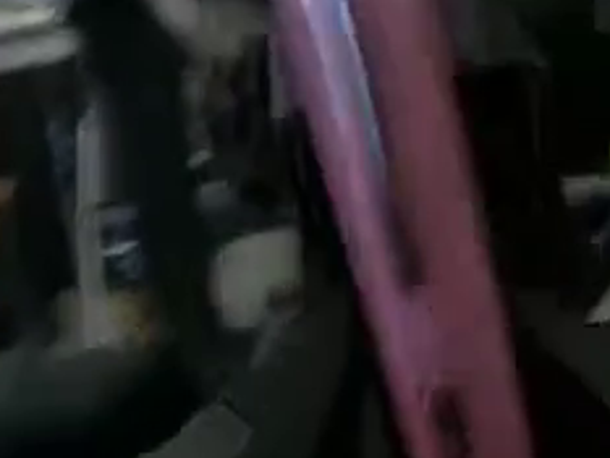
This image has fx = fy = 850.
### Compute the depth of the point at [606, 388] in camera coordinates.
Approximately 0.076 metres.

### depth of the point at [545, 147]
Approximately 0.146 metres.

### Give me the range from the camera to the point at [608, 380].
Approximately 0.077 metres.

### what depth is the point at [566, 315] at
Approximately 0.094 metres.

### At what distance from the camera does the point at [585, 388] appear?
Approximately 0.077 metres.

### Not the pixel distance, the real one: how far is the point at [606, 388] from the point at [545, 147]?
Approximately 0.077 metres.

